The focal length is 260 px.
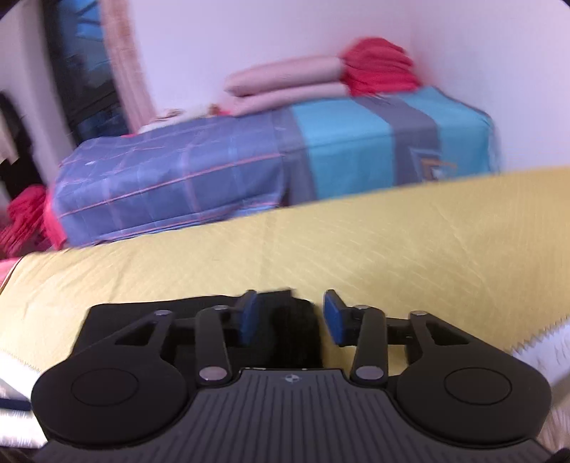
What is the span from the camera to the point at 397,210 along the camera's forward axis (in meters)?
0.304

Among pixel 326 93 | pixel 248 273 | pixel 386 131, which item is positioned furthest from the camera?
pixel 326 93

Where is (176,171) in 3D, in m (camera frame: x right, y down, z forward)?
(-0.350, -0.175, 0.746)

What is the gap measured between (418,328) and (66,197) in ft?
3.894

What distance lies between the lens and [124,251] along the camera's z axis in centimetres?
35.4

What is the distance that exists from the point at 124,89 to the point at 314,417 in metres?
1.675

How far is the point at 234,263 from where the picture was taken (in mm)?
289

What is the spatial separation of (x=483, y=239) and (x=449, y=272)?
70mm

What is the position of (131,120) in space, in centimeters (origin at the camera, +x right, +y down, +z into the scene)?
(-94.1, -63.3, 125.8)

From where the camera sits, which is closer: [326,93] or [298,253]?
[298,253]

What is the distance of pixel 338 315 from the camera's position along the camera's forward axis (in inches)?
3.79

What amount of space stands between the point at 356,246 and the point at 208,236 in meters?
0.192

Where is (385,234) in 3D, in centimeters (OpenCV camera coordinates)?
(10.4, 0.7, 27.7)

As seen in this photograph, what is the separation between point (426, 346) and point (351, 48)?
1.267m

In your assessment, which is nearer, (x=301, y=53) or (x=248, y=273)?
(x=248, y=273)

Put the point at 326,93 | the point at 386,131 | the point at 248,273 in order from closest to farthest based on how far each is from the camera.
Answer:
the point at 248,273 → the point at 386,131 → the point at 326,93

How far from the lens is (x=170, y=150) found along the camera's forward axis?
84.9 centimetres

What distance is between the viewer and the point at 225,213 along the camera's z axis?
0.807 m

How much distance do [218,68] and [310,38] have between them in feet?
1.561

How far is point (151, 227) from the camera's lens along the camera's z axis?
2.738 ft

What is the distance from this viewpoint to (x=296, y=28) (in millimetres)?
981

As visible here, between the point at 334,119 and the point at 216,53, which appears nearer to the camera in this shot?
the point at 334,119

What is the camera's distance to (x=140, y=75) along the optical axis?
110.5 centimetres
